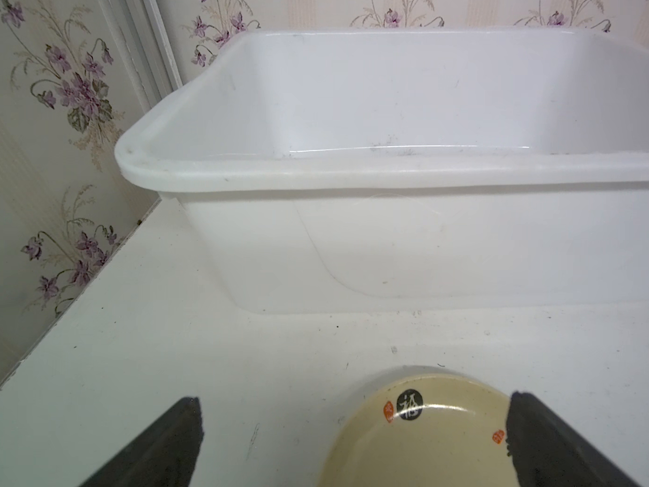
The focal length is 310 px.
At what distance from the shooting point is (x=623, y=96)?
0.922 feet

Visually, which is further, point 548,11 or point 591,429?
point 548,11

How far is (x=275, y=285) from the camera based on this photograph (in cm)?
22.9

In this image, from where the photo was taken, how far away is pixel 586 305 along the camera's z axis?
24.5 centimetres

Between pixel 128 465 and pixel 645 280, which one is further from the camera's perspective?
pixel 645 280

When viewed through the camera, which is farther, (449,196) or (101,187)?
(101,187)

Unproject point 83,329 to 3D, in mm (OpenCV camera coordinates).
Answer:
(-191, 64, 278)

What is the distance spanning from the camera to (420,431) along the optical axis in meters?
0.192

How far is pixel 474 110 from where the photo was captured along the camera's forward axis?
1.310 ft

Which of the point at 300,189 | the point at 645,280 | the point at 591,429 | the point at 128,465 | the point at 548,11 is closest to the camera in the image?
the point at 128,465

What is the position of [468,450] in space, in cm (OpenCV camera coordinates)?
(8.6, 11.5, 18.3)

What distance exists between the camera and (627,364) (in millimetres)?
208

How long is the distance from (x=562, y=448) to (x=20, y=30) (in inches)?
18.23

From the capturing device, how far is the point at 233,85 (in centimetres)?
30.4

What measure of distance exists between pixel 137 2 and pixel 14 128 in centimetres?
20.3

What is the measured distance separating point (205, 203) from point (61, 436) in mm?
174

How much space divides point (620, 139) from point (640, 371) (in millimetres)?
216

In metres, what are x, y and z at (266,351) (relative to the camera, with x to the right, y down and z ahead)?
(-0.042, 0.076, 0.247)

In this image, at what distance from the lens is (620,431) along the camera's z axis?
182 millimetres

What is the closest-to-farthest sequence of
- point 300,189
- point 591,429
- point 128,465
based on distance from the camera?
point 128,465 < point 300,189 < point 591,429

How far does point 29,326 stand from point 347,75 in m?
0.413

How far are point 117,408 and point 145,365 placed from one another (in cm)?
2.9

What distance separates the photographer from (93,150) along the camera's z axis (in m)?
0.389
